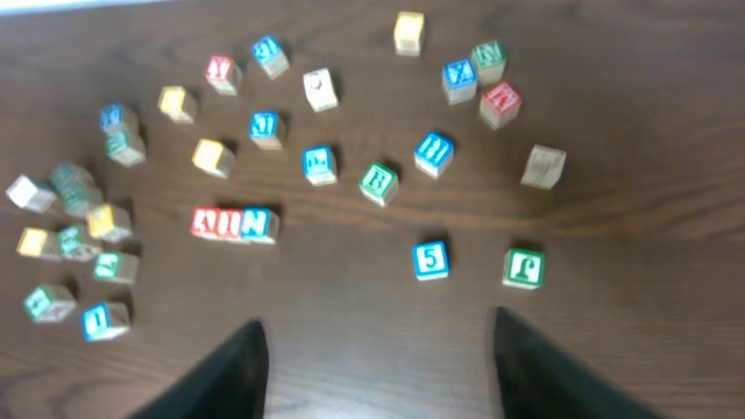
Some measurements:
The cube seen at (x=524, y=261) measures 3.4 cm across.
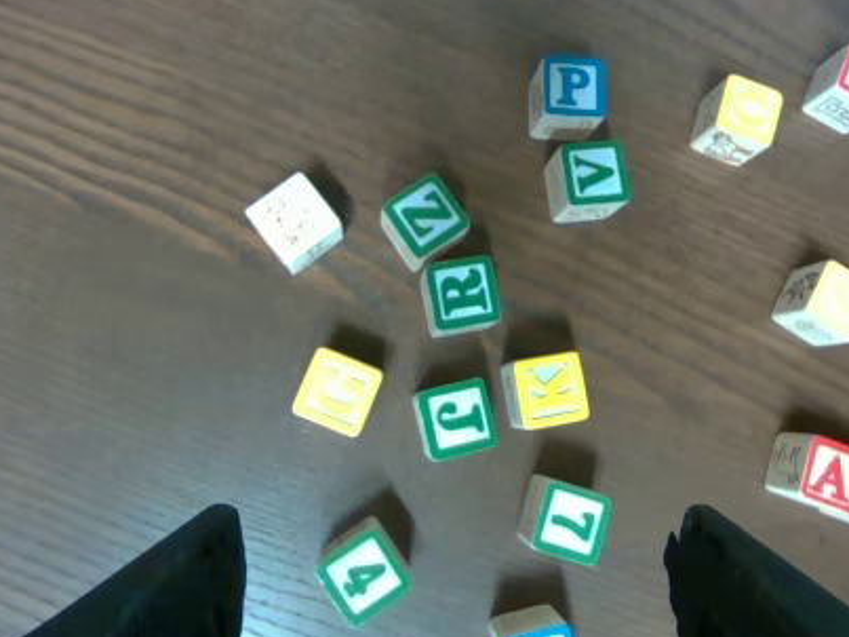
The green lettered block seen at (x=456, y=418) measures 3.2 cm across.
